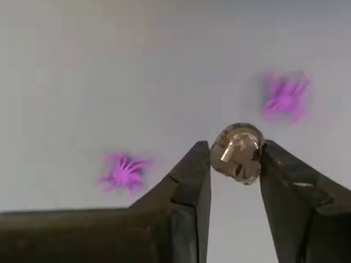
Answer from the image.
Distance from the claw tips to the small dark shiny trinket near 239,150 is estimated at 11mm.
